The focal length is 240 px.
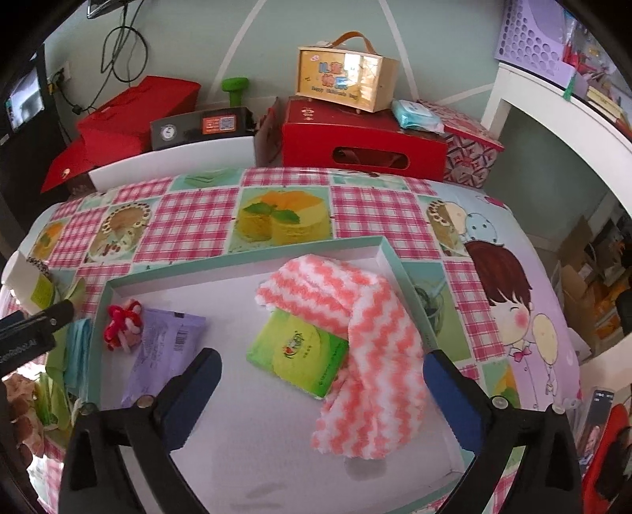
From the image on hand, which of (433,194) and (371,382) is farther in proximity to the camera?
(433,194)

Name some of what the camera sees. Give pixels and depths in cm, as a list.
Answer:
- white tray (245, 265): 21.6 cm
- purple packet (162, 348): 16.5 cm
- red yarn doll (123, 324): 16.3 cm
- green tissue pack (300, 352): 16.4 cm
- pink-and-white zigzag cloth (367, 336): 14.7 cm

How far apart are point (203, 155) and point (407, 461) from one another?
490 mm

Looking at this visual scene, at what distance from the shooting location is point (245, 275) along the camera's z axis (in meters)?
0.23

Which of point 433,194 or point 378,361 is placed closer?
point 378,361

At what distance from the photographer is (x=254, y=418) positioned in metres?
0.15

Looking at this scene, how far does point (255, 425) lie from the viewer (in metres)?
0.15

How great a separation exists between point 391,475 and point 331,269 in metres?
0.17

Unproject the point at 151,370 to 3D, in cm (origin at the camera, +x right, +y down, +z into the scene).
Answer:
(-13.7, 7.4, 15.3)

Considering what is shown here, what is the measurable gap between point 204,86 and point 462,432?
0.79 metres

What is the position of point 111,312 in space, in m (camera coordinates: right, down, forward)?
(-0.198, 0.032, 0.166)

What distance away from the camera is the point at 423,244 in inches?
10.66

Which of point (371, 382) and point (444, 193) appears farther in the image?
point (444, 193)

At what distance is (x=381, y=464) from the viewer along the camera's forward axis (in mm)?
139

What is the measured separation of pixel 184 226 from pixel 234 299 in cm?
13.4

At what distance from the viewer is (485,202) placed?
0.34m

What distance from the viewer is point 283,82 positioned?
48.0cm

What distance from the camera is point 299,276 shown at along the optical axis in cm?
21.0
